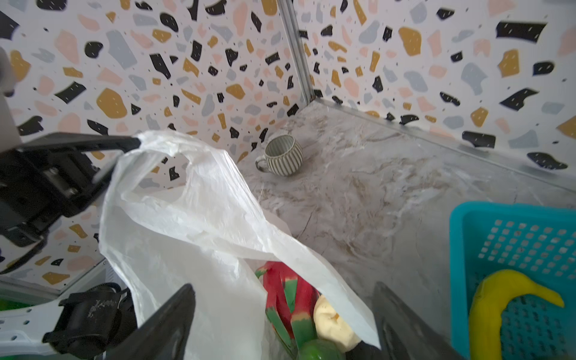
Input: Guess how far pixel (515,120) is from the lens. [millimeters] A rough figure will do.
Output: About 366 mm.
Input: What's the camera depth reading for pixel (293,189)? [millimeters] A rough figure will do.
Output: It's 525 mm away.
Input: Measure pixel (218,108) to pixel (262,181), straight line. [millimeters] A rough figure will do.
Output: Just about 268 mm.
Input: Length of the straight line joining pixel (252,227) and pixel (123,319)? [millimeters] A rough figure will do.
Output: Approximately 405 mm.
